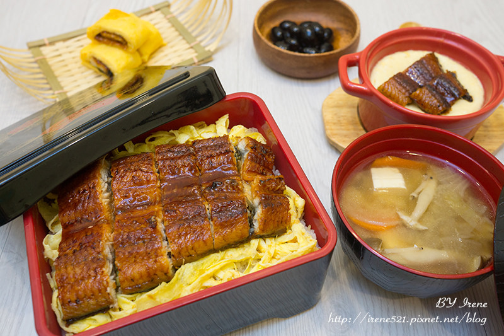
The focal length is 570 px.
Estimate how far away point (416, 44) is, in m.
0.483
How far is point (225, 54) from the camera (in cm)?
56.2
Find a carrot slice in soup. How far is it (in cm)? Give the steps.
Location: (397, 162)
Opposite edges: (373, 161), (426, 164)
Size in the image = √((426 − 373)² + (164 − 161)²) = 53 px
Actual size ≈ 3.8 cm
Depth = focal length × actual size / size in the image = 570 × 3.8 / 53 = 40.9 cm
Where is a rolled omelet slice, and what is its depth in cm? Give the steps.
Location: (120, 31)
Opposite edges: (87, 28), (150, 33)
Size in the image = √((150 − 87)² + (33 − 28)²) = 63 px
Actual size ≈ 5.7 cm
Depth = focal length × actual size / size in the image = 570 × 5.7 / 63 = 51.6 cm
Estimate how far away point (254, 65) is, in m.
0.551
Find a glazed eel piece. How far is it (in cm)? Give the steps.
Location: (85, 244)
Opposite edges: (81, 317), (89, 166)
Size in the image = √((89 − 81)² + (317 − 166)²) = 151 px
Actual size ≈ 9.3 cm
Depth = focal length × actual size / size in the image = 570 × 9.3 / 151 = 35.1 cm
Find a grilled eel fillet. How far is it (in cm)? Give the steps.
Location: (143, 211)
Opposite edges: (54, 264), (271, 166)
Size in the image = √((271 − 54)² + (264 − 166)²) = 238 px
Actual size ≈ 15.2 cm
Depth = focal length × actual size / size in the image = 570 × 15.2 / 238 = 36.4 cm
